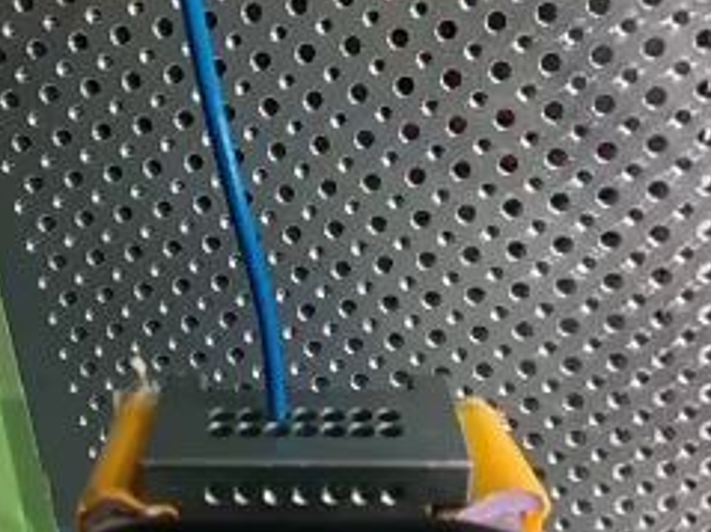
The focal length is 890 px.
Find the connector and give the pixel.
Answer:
(304, 468)

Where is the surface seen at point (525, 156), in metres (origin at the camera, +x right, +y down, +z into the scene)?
(0.073, -0.048, 0.397)

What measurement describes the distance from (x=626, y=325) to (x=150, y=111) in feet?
0.783

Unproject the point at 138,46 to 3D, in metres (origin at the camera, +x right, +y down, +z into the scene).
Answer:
(-0.096, -0.097, 0.394)

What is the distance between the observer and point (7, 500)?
0.494 meters

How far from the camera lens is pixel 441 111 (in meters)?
0.393

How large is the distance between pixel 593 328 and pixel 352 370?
11.5 centimetres

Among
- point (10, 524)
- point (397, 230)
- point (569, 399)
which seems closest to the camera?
point (397, 230)

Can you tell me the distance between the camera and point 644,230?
40.4 cm

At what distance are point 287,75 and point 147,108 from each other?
0.066 m

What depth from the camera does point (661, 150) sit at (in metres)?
0.394

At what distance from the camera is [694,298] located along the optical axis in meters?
0.414

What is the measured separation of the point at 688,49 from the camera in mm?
376

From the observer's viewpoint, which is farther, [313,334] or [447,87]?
[313,334]

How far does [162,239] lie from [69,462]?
0.146 meters

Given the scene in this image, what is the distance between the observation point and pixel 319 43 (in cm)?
38.7

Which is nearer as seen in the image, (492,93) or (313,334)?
(492,93)

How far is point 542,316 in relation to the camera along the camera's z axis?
424 mm
